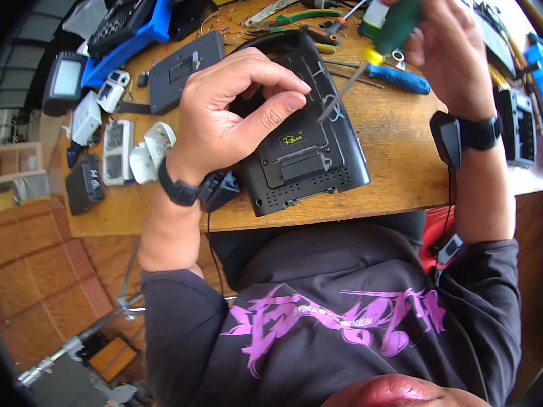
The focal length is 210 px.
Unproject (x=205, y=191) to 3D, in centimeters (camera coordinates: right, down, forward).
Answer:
(-8.3, -1.5, 25.2)

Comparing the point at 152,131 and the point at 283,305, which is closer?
the point at 283,305

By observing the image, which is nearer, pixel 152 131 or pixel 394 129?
pixel 394 129

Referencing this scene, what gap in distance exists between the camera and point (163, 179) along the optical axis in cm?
22.3

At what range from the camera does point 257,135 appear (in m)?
0.170

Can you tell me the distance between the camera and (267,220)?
32.5 centimetres

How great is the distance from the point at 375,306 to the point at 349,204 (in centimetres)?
15.5

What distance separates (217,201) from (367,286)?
243 millimetres

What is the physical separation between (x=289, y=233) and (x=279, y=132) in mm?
296

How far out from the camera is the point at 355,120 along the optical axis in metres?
0.263

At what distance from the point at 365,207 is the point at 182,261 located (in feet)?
0.972

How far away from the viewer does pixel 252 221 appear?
331 mm

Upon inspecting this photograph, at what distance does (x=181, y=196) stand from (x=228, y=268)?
34.3 cm

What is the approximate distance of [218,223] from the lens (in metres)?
0.344

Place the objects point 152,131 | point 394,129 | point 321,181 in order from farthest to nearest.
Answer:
point 152,131 → point 394,129 → point 321,181

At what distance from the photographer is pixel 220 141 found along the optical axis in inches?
6.82

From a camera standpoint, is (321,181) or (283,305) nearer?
(321,181)

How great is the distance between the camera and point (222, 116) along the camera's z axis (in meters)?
0.162

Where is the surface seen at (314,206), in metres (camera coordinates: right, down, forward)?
(0.063, 0.004, 0.302)

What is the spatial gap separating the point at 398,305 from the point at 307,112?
0.889 ft

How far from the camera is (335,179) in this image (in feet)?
0.685

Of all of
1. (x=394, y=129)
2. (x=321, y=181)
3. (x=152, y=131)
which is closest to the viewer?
(x=321, y=181)

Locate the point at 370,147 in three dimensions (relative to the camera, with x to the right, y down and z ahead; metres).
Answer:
(0.140, -0.080, 0.266)
